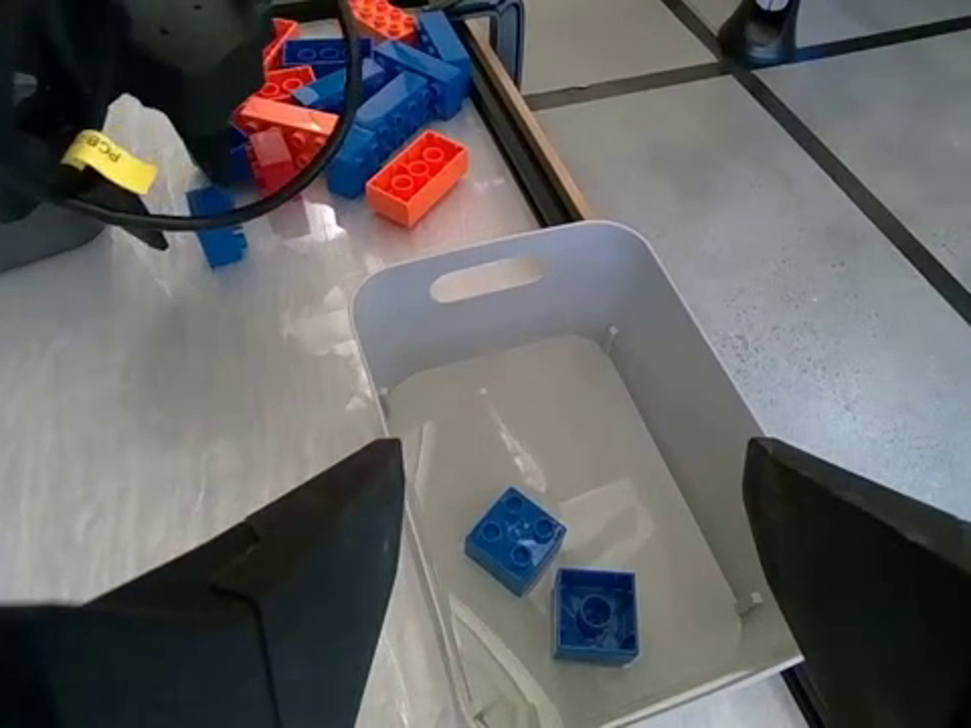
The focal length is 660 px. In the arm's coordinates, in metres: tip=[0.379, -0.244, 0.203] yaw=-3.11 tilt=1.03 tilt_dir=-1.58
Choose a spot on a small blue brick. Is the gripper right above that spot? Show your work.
Small blue brick: at (516, 536)
Spot straight below the gripper: (501, 708)
Gap right in the image: about 0.005 m
Gap up in the image: about 0.062 m
Image right, in the arm's axes = (cos(yaw), sin(yaw)) = (cos(-3.11), sin(-3.11)) = (-1.000, -0.032)
Image up, in the arm's axes = (-sin(yaw), cos(yaw)) = (0.032, -1.000)
Move = gap right * image right + gap up * image up = 0.005 * (-1.000, -0.032) + 0.062 * (0.032, -1.000) = (-0.003, -0.062) m
New position = tip + move = (0.379, -0.244) + (-0.003, -0.062) = (0.376, -0.306) m
Distance to move = sqrt((-0.003)^2 + (-0.062)^2) = 0.062 m
Lined up (within 0.02 m)? 0.062 >= 0.02, so no
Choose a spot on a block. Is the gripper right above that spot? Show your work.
Block: at (593, 609)
Spot straight below the gripper: (501, 708)
Gap right in the image: about 0.036 m
Gap up in the image: about 0.032 m
Image right, in the arm's axes = (cos(yaw), sin(yaw)) = (cos(-3.11), sin(-3.11)) = (-1.000, -0.032)
Image up, in the arm's axes = (-sin(yaw), cos(yaw)) = (0.032, -1.000)
Move = gap right * image right + gap up * image up = 0.036 * (-1.000, -0.032) + 0.032 * (0.032, -1.000) = (-0.035, -0.033) m
New position = tip + move = (0.379, -0.244) + (-0.035, -0.033) = (0.344, -0.277) m
Distance to move = sqrt((-0.035)^2 + (-0.033)^2) = 0.048 m
Lined up (within 0.02 m)? 0.048 >= 0.02, so no
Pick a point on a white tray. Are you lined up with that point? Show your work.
White tray: at (549, 375)
Spot straight below the gripper: (501, 708)
Gap right in the image: about 0.024 m
Gap up in the image: about 0.156 m
Image right, in the arm's axes = (cos(yaw), sin(yaw)) = (cos(-3.11), sin(-3.11)) = (-1.000, -0.032)
Image up, in the arm's axes = (-sin(yaw), cos(yaw)) = (0.032, -1.000)
Move = gap right * image right + gap up * image up = 0.024 * (-1.000, -0.032) + 0.156 * (0.032, -1.000) = (-0.019, -0.157) m
New position = tip + move = (0.379, -0.244) + (-0.019, -0.157) = (0.360, -0.401) m
Distance to move = sqrt((-0.019)^2 + (-0.157)^2) = 0.158 m
Lined up (within 0.02 m)? 0.158 >= 0.02, so no
